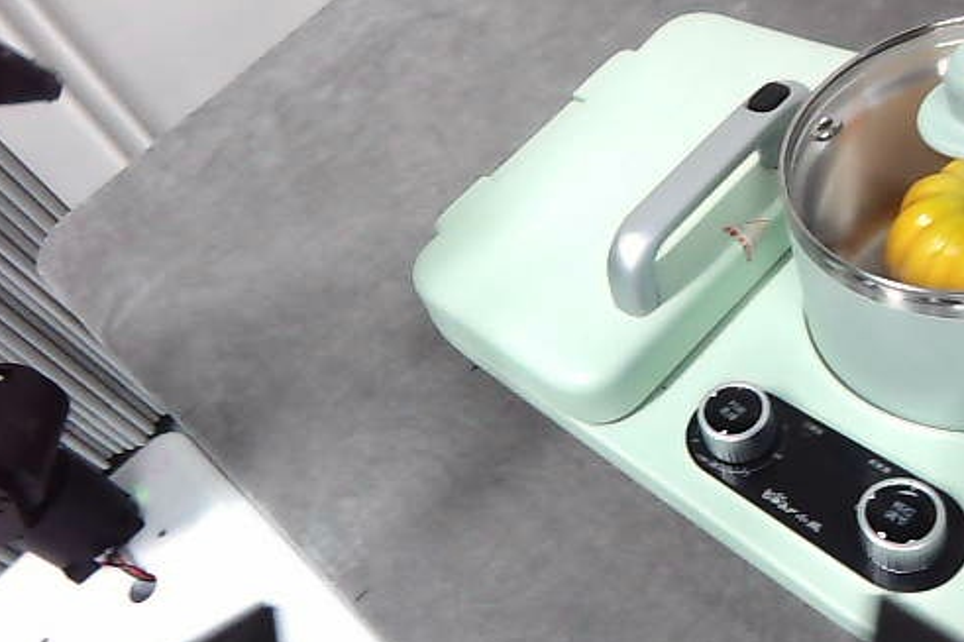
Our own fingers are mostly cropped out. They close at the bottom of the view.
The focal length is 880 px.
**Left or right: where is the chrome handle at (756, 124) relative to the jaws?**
right

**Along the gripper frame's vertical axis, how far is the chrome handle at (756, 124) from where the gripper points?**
1.9in up

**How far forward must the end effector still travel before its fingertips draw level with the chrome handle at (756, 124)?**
13.2in

